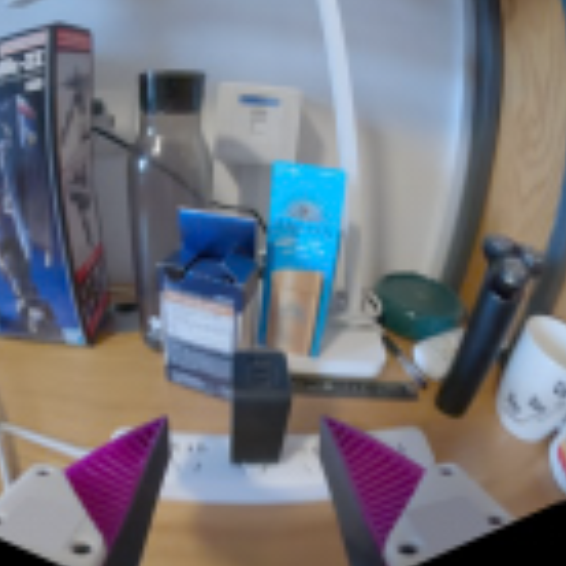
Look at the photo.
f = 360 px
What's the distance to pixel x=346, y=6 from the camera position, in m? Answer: 0.340
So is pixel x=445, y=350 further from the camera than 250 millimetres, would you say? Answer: yes
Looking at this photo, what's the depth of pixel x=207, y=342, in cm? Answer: 26.2
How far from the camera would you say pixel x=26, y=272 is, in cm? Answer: 26.6
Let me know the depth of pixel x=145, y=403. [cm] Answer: 27.0
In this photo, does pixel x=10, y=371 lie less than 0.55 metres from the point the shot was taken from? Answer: yes
